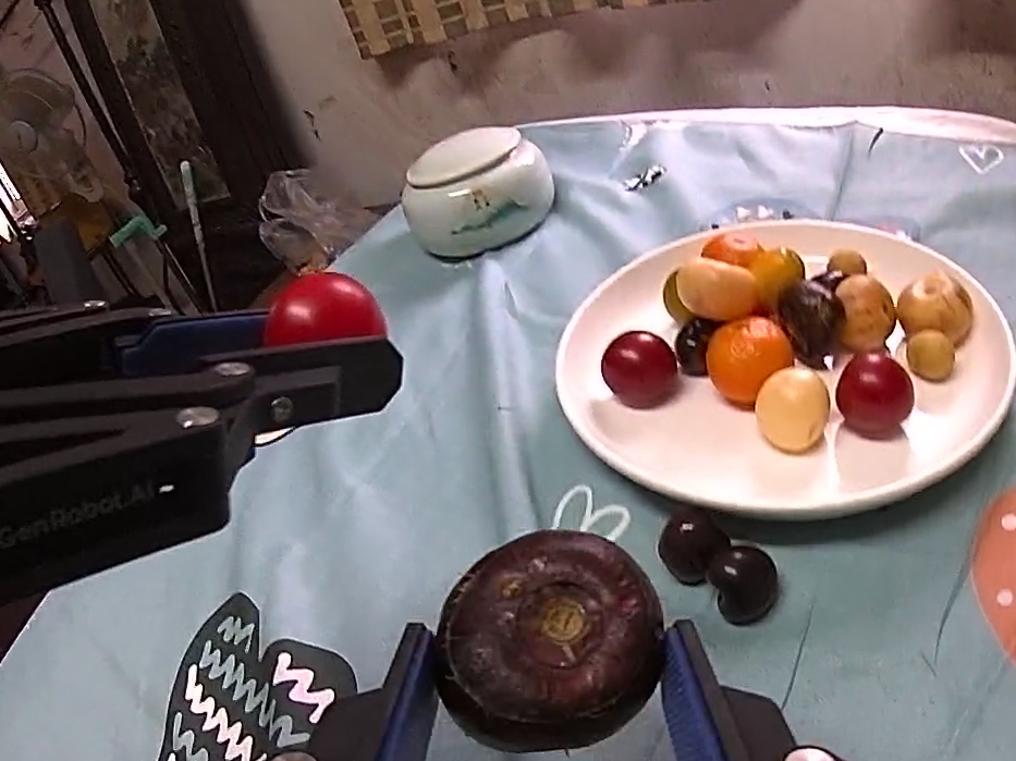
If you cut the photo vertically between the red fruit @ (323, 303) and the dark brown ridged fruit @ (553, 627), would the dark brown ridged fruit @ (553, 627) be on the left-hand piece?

no

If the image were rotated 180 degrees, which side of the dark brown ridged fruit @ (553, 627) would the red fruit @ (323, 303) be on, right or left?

right

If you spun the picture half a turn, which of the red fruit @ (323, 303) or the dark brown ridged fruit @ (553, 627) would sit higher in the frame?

the dark brown ridged fruit

